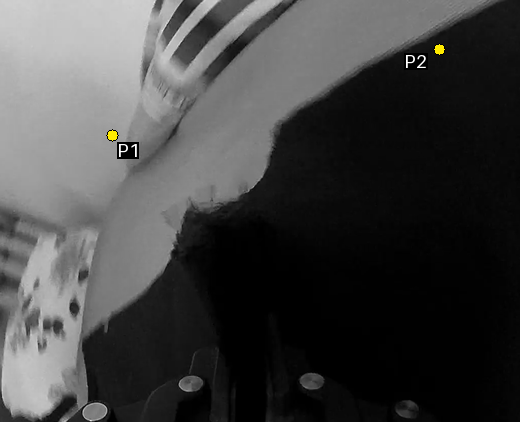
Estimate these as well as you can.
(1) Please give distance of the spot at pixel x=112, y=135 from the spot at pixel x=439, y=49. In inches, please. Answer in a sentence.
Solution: It's about 32.1 inches.
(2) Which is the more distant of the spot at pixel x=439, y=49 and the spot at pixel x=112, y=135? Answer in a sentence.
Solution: The spot at pixel x=112, y=135 sits farther back.
